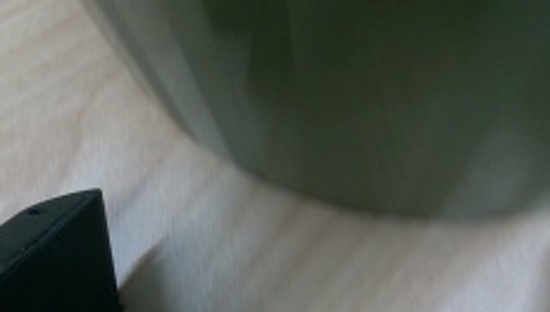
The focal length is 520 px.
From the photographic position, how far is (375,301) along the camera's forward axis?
9.3cm

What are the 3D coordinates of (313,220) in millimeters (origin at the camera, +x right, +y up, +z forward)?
(8, -13, 102)

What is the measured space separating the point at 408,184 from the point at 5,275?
0.064 metres

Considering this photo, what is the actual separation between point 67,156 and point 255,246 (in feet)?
0.150

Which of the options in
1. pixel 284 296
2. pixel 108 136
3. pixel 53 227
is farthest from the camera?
pixel 108 136

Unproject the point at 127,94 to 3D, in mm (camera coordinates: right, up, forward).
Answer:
(-33, 14, 121)

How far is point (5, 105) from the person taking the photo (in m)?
0.122

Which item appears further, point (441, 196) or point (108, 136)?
point (108, 136)

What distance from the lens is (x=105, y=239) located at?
8.5 centimetres

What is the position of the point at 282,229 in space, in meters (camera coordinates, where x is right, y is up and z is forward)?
(0.002, -0.015, 0.101)

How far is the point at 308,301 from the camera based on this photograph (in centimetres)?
9.4

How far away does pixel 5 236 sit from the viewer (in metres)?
0.072

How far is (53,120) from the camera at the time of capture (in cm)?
11.9

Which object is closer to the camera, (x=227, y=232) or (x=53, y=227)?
(x=53, y=227)

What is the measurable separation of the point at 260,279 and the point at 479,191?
0.044m

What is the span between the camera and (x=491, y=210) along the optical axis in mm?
92

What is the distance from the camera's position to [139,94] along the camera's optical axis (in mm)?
121

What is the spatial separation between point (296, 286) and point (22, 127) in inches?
2.77

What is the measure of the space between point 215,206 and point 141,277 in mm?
20

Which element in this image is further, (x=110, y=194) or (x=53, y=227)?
(x=110, y=194)

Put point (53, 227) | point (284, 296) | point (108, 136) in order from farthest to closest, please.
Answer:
point (108, 136)
point (284, 296)
point (53, 227)

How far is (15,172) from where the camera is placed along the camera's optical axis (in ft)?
0.371
